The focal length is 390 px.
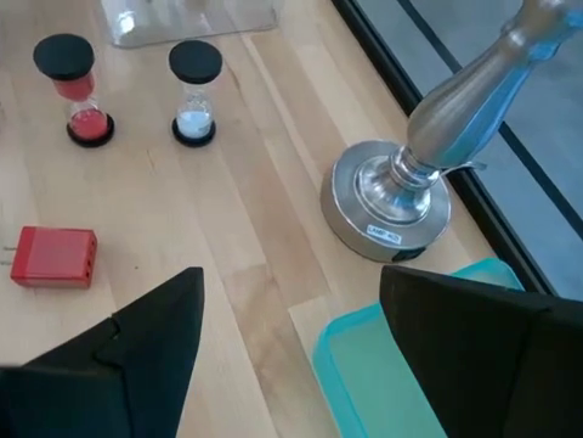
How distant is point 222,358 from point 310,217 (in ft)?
0.536

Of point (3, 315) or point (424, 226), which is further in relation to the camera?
point (424, 226)

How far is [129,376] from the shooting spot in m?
0.059

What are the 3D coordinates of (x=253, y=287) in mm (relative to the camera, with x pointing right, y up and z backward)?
(-36, -63, -363)

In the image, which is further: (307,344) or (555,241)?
(555,241)

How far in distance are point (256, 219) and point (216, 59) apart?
0.154 m

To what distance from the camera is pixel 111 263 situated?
34.0 cm

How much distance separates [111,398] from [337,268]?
1.138ft

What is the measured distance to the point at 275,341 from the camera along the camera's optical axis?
0.346 m

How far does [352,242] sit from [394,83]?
0.242 meters

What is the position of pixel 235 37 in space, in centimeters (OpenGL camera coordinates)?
(-7.3, 23.4, -50.2)

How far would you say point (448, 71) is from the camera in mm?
1946

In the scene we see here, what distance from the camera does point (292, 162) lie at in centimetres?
43.6

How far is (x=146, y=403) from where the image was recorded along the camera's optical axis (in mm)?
65

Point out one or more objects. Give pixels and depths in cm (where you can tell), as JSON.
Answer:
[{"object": "red-sand hourglass", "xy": [73, 90], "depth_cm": 32.2}, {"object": "teal mat", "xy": [396, 364]}, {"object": "white-sand hourglass", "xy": [192, 90], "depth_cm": 35.6}, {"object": "red block", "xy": [54, 254], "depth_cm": 30.6}]

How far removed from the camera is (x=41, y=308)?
31.0 cm

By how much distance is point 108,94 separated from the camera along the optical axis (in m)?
0.419
